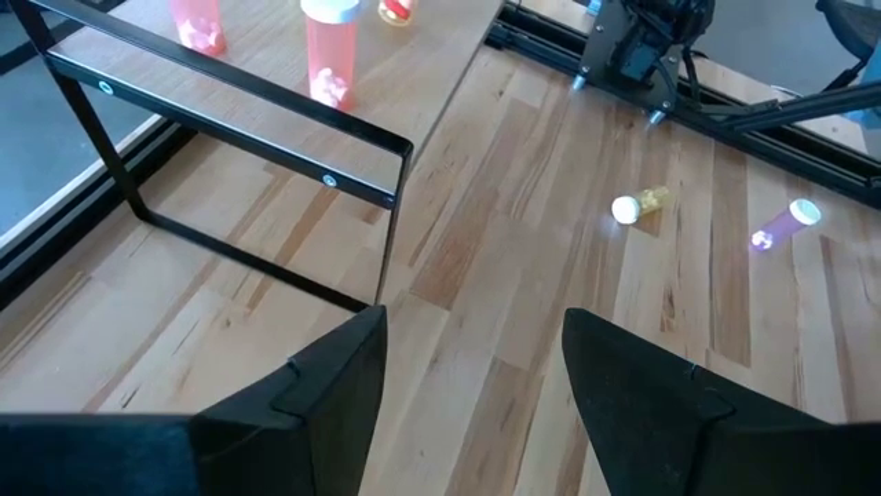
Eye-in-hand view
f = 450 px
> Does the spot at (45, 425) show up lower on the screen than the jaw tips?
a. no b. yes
b
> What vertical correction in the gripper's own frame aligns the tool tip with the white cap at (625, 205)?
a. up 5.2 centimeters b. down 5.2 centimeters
b
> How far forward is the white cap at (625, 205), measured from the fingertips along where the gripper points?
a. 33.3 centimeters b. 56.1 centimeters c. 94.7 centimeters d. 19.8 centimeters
a
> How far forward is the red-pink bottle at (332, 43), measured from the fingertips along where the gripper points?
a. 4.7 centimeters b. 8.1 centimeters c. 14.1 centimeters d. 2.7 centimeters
c
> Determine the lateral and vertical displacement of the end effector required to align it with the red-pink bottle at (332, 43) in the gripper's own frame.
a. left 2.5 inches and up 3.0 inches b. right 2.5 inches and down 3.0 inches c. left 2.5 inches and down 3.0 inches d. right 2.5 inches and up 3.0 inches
a
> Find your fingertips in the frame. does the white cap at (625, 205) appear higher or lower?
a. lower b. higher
b
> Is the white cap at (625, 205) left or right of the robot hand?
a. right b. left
a
